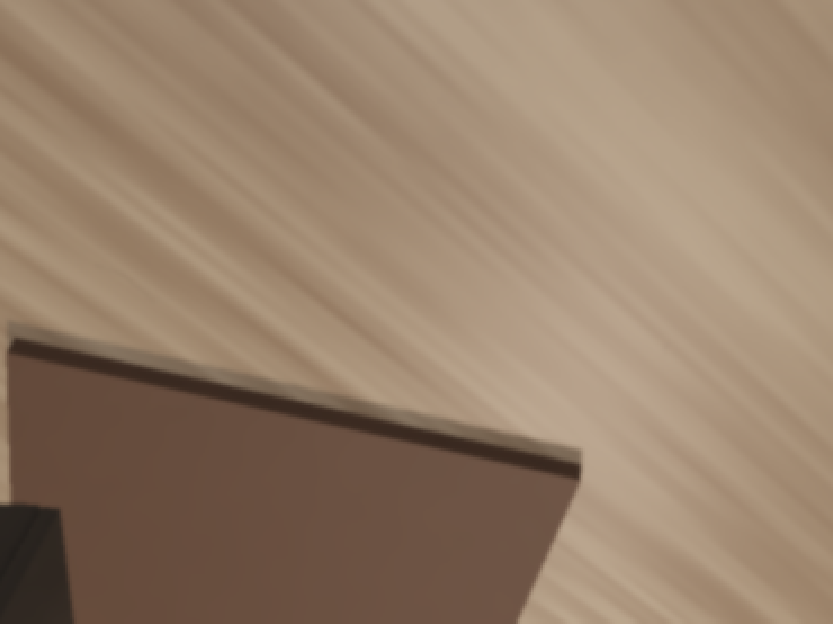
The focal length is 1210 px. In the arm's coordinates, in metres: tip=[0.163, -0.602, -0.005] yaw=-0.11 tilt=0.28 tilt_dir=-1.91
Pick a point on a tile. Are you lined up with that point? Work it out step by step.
Tile: at (269, 503)
Where the gripper would land: (598, 216)
Error right in the image ≈ -0.044 m
Error up in the image ≈ -0.056 m
Image right, in the arm's axes = (cos(yaw), sin(yaw)) = (cos(-0.11), sin(-0.11)) = (0.994, -0.110)
Image up, in the arm's axes = (-sin(yaw), cos(yaw)) = (0.110, 0.994)
Move = error right · image right + error up · image up = -0.044 · (0.994, -0.110) + (-0.056) · (0.110, 0.994) = (-0.050, -0.051) m
New position = tip + move = (0.163, -0.602) + (-0.050, -0.051) = (0.113, -0.653) m
Distance to move = √((-0.050)² + (-0.051)²) = 0.071 m
Lined up (within 0.02 m)? 0.071 ≥ 0.02, so no
